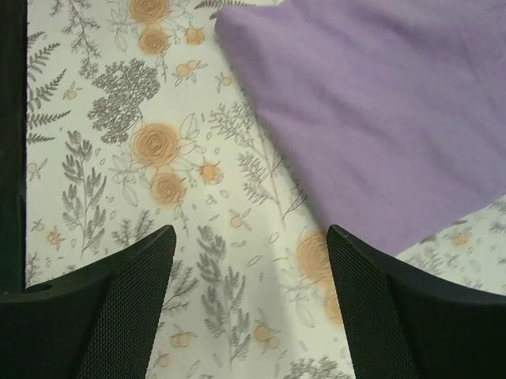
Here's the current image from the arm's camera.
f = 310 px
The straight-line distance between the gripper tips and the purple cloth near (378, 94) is 19.5 cm.
